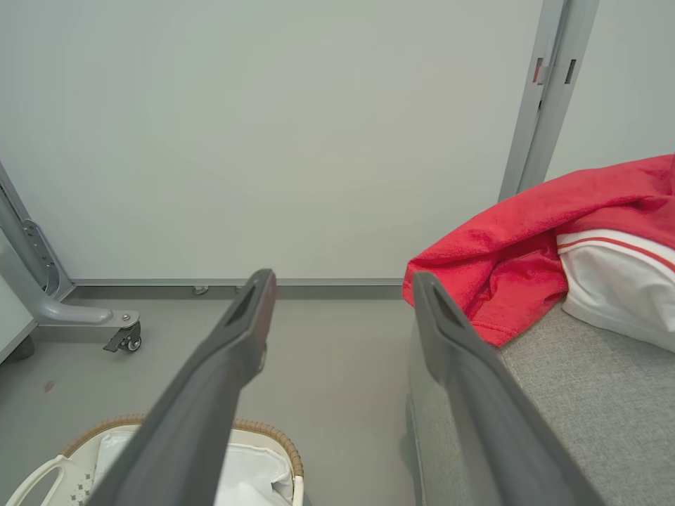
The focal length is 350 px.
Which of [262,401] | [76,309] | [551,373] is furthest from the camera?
[76,309]

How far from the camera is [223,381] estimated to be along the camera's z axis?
0.073 meters

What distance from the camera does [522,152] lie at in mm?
608

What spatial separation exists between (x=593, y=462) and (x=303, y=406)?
47.3 centimetres

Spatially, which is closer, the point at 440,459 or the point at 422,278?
the point at 422,278

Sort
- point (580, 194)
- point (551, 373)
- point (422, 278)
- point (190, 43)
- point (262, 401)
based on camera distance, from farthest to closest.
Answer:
point (262, 401)
point (190, 43)
point (580, 194)
point (551, 373)
point (422, 278)

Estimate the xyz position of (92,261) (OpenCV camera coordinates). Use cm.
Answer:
(-55.5, 2.0, 76.1)

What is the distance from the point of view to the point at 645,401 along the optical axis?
0.695ft

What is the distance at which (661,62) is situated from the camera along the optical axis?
517 mm

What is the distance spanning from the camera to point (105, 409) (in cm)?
60.1

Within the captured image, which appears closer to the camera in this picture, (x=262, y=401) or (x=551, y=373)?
(x=551, y=373)

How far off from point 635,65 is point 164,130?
2.561 ft

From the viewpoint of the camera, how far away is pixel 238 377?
0.081 meters

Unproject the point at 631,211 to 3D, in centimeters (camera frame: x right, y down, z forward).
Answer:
(22.2, -3.2, 25.7)

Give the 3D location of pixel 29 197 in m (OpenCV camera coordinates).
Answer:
(-0.630, -0.113, 0.675)

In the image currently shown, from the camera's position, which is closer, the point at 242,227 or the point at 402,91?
the point at 402,91

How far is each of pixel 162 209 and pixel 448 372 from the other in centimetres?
72.3

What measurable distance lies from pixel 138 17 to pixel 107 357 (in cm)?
63.2

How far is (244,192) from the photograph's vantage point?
0.662 metres

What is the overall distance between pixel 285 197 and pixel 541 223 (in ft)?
1.536

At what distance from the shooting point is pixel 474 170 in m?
0.627

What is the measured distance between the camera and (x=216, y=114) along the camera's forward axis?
582 millimetres
